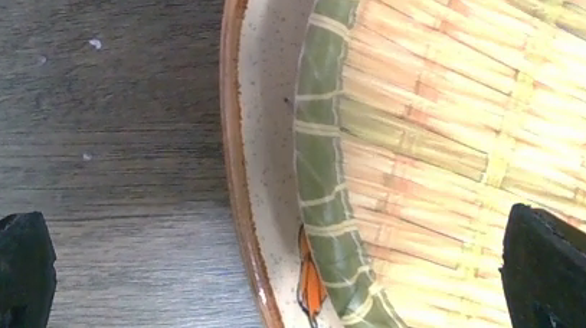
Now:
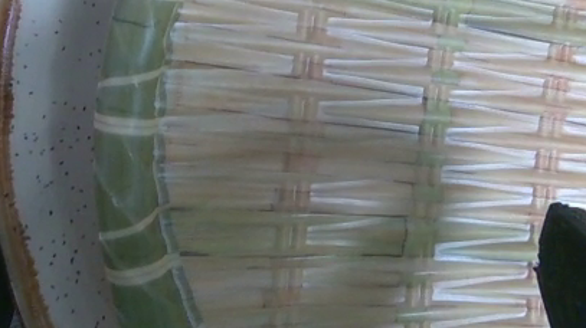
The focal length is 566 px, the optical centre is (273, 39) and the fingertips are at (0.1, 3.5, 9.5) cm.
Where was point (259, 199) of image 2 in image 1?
[395, 108]
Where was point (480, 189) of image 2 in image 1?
[544, 148]
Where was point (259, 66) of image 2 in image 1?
[414, 14]
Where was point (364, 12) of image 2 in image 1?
out of view
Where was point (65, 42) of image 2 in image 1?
out of view
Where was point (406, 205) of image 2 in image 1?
[490, 145]
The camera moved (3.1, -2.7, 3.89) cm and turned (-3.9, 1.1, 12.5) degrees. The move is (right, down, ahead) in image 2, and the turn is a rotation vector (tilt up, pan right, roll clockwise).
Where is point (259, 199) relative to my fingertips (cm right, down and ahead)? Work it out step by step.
Match in image 1: (395, 108)
Lens distortion: small
Without the rotation = (395, 108) rotated by (3.9, -1.1, -12.5) degrees = (391, 43)
Shift in y = 43 - 199 = -156 px
Pixels from centre = 43 - 39 = 4 px
Depth = (focal length × move down - pixels from centre × move ahead) / shift = (566 × (-2.7) - 4 × 3.89) / (-156) = (-1528.2 - 15.56) / (-156) = -1543.76 / (-156) = 9.9 cm
Right of the camera = (x - centre x) × depth / focal length = (259 - 273) × 9.9 / 566 = -0.2 cm
Down from the camera = (y - centre y) × depth / focal length = (199 - 39) × 9.9 / 566 = 2.8 cm
Offset = (right, down, depth) - fingertips = (-0.2, 2.8, 9.9) - (0.1, 3.5, 9.5) = (-0.3, -0.7, 0.4) cm
Would the fingertips close on that exact spot? maybe
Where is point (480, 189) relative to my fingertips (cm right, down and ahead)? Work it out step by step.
Match in image 1: (544, 148)
Lens distortion: small
Without the rotation = (544, 148) rotated by (3.9, -1.1, -12.5) degrees = (542, 49)
Shift in y = 49 - 189 = -140 px
Pixels from centre = 49 - 39 = 10 px
Depth = (focal length × move down - pixels from centre × move ahead) / shift = (566 × (-2.7) - 10 × 3.89) / (-140) = (-1528.2 - 38.9) / (-140) = -1567.1 / (-140) = 11.2 cm
Right of the camera = (x - centre x) × depth / focal length = (480 - 273) × 11.2 / 566 = 4.1 cm
Down from the camera = (y - centre y) × depth / focal length = (189 - 39) × 11.2 / 566 = 3.0 cm
Offset = (right, down, depth) - fingertips = (4.1, 3.0, 11.2) - (0.1, 3.5, 9.5) = (4.0, -0.5, 1.7) cm
Would the fingertips close on that exact spot? no
